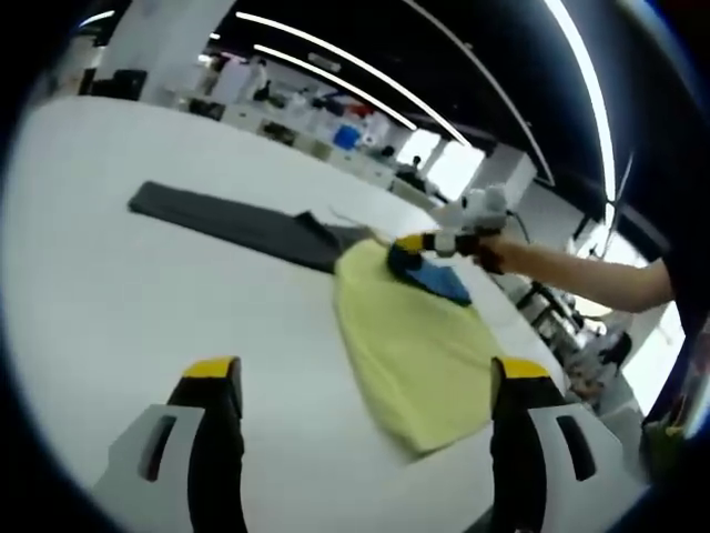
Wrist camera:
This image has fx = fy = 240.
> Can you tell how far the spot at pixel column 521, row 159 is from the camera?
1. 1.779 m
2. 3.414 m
2.
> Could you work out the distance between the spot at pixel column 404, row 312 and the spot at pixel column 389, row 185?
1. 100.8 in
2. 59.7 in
1.
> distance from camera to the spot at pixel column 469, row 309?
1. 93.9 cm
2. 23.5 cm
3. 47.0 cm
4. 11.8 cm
3.
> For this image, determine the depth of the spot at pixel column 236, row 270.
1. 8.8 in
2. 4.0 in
1.
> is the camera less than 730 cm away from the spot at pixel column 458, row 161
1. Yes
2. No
1.
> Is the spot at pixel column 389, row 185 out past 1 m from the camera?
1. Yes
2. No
1.
